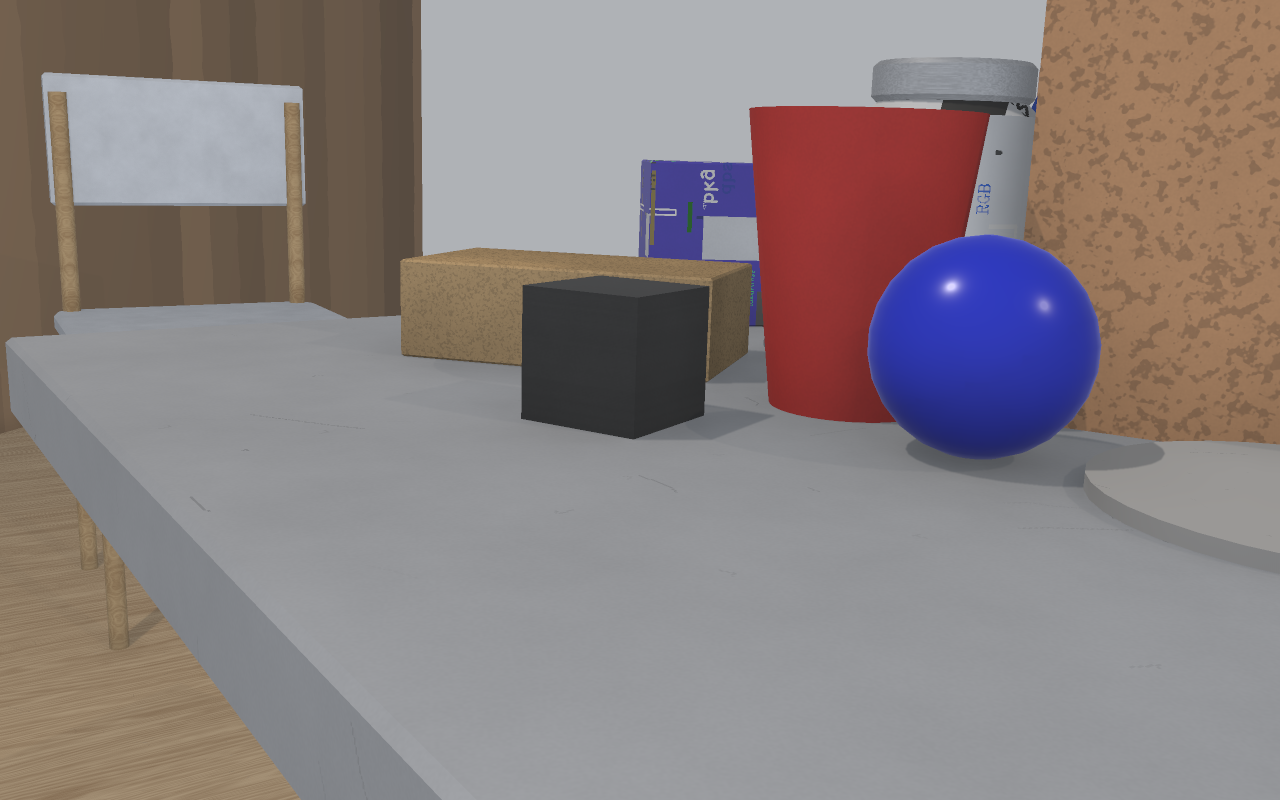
How far does the camera sit from the cup at (x=848, y=235)?
a. 323 mm
b. 96 mm
c. 593 mm
d. 176 mm
a.
Relative to the camera, is the spot at (x=983, y=195) farther off than the ball at (x=984, y=347)?
a. No
b. Yes
b.
Looking at this photo, what's the depth of the spot at (x=399, y=95)?
a. 2676 mm
b. 5012 mm
b.
What is the distance between the camera and the spot at (x=1118, y=613)?
a. 97 mm
b. 861 mm
c. 416 mm
d. 201 mm
d.
Distance of the cube at (x=614, y=354) from the lens?
a. 142 mm
b. 676 mm
c. 1473 mm
d. 310 mm
d.
Distance of the spot at (x=323, y=603) from camera < 88 mm?
a. Yes
b. No
b.
Give me the range from the camera to the spot at (x=759, y=374).
a. 409 mm
b. 100 mm
c. 203 mm
a.
